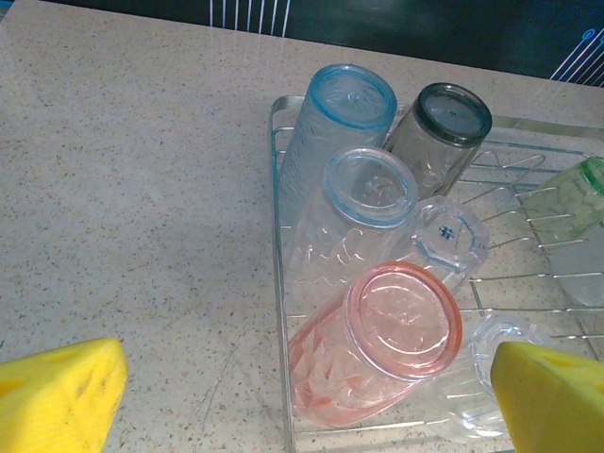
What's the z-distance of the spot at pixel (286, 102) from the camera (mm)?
326 millimetres from the camera.
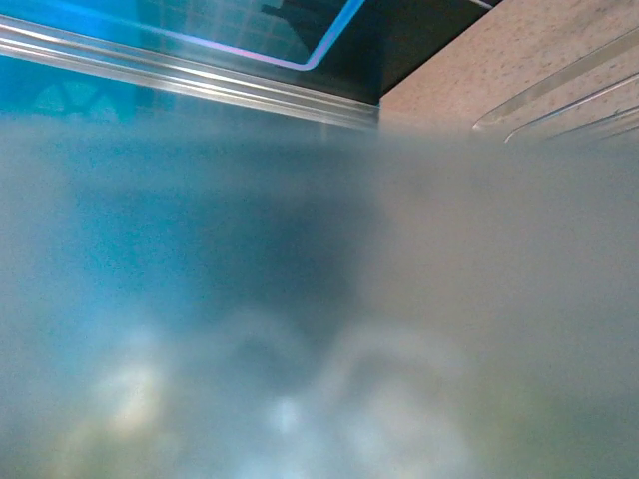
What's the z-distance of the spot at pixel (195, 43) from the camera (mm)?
586 millimetres from the camera.
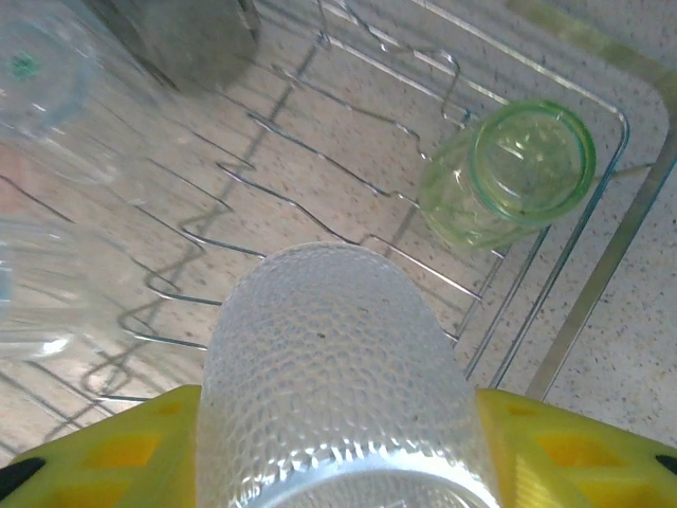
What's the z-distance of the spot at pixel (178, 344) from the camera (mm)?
283 millimetres from the camera.
